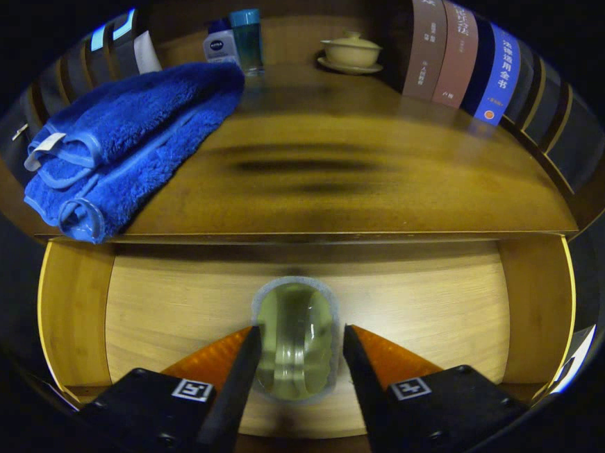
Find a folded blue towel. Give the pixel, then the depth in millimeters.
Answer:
(124,141), 82 millimeters

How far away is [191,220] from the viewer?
0.097 meters

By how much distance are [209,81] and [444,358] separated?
346 millimetres

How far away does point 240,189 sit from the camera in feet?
0.348

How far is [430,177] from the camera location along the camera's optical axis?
10.9 centimetres

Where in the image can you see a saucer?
(352,70)

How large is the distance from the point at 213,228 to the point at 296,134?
85mm

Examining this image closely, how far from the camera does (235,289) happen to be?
0.199 m

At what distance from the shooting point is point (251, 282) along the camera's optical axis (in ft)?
0.664

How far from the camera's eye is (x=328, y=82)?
0.195 meters

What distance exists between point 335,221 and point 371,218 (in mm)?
16

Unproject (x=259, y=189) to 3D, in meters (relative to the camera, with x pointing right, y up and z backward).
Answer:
(-0.020, 0.021, -0.105)

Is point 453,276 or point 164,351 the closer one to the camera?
point 164,351

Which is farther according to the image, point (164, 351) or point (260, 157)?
point (164, 351)

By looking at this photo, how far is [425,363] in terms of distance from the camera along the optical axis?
7.6 centimetres

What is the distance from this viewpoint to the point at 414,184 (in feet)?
0.346

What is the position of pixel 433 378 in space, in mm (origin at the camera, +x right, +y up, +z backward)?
(50, -64, -55)

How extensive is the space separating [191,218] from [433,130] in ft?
0.591

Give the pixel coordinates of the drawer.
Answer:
[76,315]

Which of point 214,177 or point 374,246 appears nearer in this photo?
point 214,177

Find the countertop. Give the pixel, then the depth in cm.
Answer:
(340, 191), 10.3 cm
